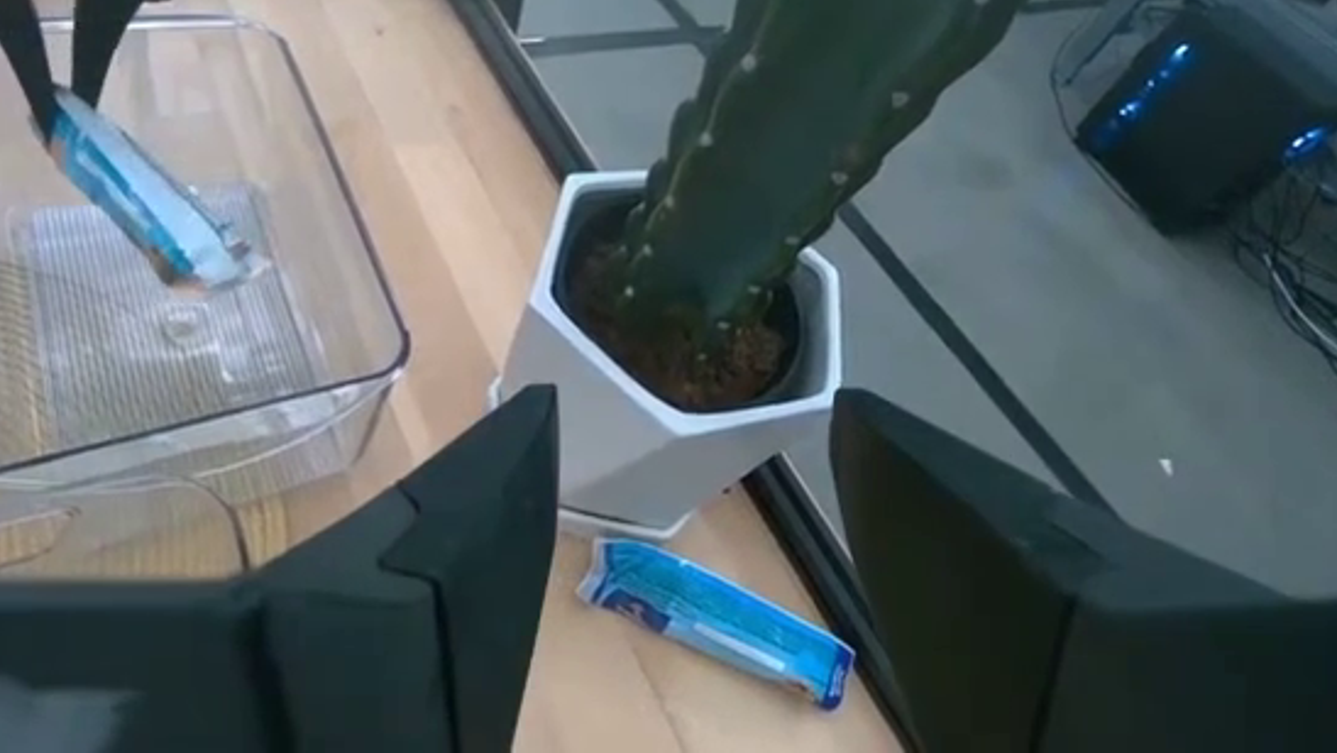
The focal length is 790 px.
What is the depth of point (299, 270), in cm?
44.2
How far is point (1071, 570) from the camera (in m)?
0.061
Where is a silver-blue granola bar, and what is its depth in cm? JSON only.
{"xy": [138, 191], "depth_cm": 29.9}
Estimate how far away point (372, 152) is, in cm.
51.5
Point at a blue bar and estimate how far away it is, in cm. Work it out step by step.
Position in the image: (710, 622)
Edge pixels: (592, 560), (846, 674)
Apparent size = sqrt((846 - 592)**2 + (674 - 560)**2) = 278 px
Physical size ~ 13.1 cm
Depth = focal length * physical size / apparent size = 790 * 13.1 / 278 = 37.2 cm
